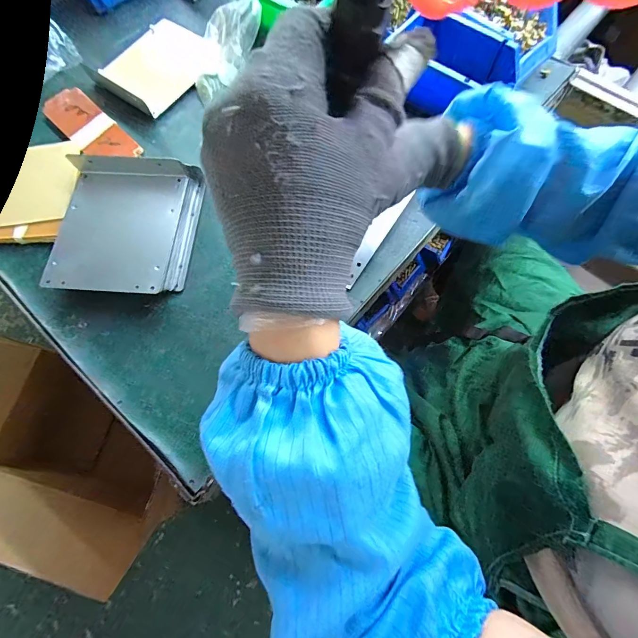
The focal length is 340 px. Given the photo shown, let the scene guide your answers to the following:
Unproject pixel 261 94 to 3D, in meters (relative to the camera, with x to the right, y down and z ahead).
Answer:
(-0.020, -0.078, 0.118)

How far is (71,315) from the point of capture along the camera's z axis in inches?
15.41

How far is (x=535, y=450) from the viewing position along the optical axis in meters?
0.21

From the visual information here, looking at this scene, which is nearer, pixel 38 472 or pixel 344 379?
pixel 344 379

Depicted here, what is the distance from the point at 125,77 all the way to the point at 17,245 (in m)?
0.28

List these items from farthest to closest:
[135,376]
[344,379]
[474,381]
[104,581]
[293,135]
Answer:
[104,581] → [474,381] → [135,376] → [344,379] → [293,135]

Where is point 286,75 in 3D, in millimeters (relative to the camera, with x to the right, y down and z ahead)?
(-12, -86, 120)

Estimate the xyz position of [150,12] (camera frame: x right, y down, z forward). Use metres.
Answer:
(-0.275, -0.500, 0.552)

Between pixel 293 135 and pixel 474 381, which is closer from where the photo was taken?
pixel 293 135

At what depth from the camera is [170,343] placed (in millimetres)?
389

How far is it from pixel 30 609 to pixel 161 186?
46.33 inches

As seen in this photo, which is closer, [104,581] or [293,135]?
[293,135]

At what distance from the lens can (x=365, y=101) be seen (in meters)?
0.14

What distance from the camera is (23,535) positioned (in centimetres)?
68.7

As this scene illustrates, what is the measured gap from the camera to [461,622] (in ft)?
0.52

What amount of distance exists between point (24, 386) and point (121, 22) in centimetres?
88.0

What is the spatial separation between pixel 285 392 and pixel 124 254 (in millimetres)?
347

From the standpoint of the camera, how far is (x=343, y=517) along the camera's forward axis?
0.14 meters

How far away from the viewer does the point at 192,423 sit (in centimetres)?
35.7

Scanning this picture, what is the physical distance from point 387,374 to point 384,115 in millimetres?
118

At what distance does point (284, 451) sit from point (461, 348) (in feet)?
1.40

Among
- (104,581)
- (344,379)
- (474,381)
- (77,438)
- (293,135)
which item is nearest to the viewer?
(293,135)

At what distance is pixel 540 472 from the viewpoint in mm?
201
